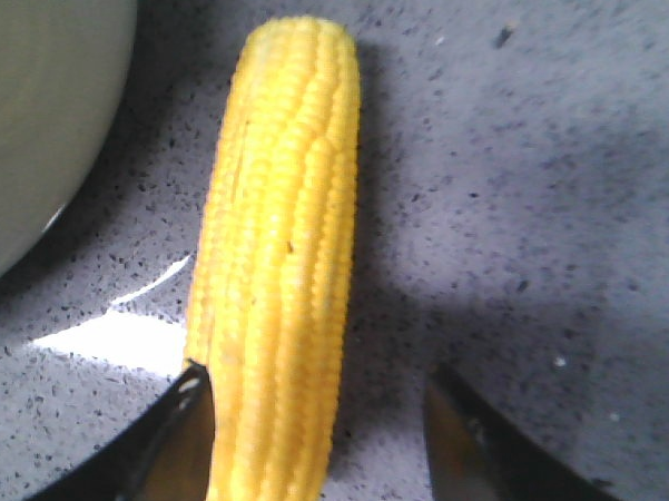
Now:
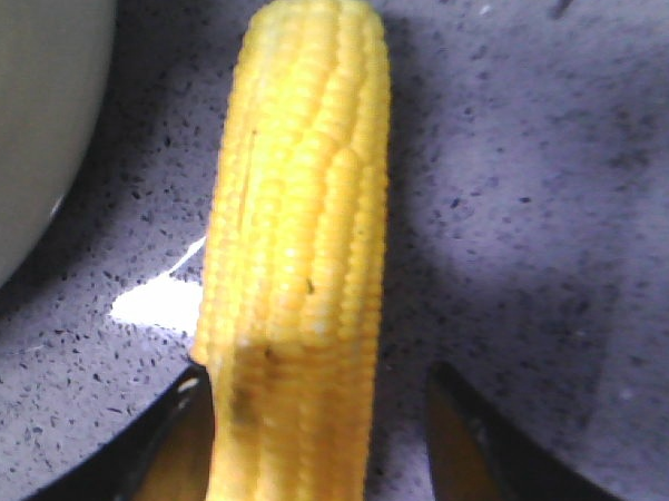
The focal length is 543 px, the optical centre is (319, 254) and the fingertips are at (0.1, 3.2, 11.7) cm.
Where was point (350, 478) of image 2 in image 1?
[319, 431]
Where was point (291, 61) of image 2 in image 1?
[279, 67]
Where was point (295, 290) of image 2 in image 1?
[278, 249]
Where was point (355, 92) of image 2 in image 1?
[331, 94]
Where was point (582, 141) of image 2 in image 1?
[521, 147]
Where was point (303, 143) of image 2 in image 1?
[287, 131]
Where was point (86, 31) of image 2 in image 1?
[110, 45]
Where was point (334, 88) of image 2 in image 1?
[313, 89]
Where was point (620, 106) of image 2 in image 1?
[551, 119]
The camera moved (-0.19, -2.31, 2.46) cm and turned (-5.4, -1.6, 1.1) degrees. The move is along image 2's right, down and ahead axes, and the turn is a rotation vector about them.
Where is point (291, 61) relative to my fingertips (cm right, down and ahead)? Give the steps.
In image 1: (279, 67)
Lens distortion: small
With the camera's turn undone = (279, 67) rotated by (5.4, 1.6, -1.1) degrees = (289, 9)
Shift in y = 9 - 61 = -52 px
Pixels from centre = 9 - 254 = -245 px
Depth = (focal length * move down - pixels from centre * move ahead) / shift = (543 * (-2.31) - (-245) * 2.46) / (-52) = (-1254.33 - (-602.7)) / (-52) = -651.63 / (-52) = 12.5 cm
Right of the camera = (x - centre x) * depth / focal length = (291 - 319) * 12.5 / 543 = -0.6 cm
Down from the camera = (y - centre y) * depth / focal length = (61 - 254) * 12.5 / 543 = -4.4 cm
Offset = (right, down, depth) - fingertips = (-0.6, -4.4, 12.5) - (0.1, 3.2, 11.7) = (-0.7, -7.6, 0.8) cm
Between the fingers? no
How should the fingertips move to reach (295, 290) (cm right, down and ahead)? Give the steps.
In image 1: (278, 249)
Lens distortion: small
With the camera's turn undone = (278, 249) rotated by (5.4, 1.6, -1.1) degrees = (292, 198)
Shift in y = 198 - 290 = -92 px
Pixels from centre = 198 - 254 = -56 px
Depth = (focal length * move down - pixels from centre * move ahead) / shift = (543 * (-2.31) - (-56) * 2.46) / (-92) = (-1254.33 - (-137.76)) / (-92) = -1116.57 / (-92) = 12.1 cm
Right of the camera = (x - centre x) * depth / focal length = (295 - 319) * 12.1 / 543 = -0.5 cm
Down from the camera = (y - centre y) * depth / focal length = (290 - 254) * 12.1 / 543 = 0.8 cm
Offset = (right, down, depth) - fingertips = (-0.5, 0.8, 12.1) - (0.1, 3.2, 11.7) = (-0.6, -2.4, 0.4) cm
Between the fingers? no
